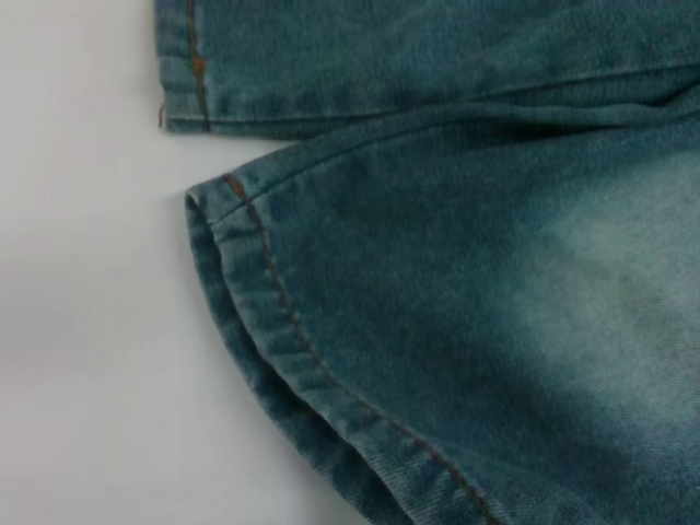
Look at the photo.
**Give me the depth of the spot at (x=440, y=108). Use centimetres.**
I'd say 23.5 cm.

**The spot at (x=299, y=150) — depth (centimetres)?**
The spot at (x=299, y=150) sits about 23.6 cm away.

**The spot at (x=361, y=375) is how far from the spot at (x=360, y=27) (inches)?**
They're about 5.0 in apart.

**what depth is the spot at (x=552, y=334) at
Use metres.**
Close to 0.224 m.

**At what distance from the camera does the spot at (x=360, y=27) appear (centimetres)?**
24.5 cm or so.

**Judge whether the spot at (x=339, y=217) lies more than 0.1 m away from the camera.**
yep

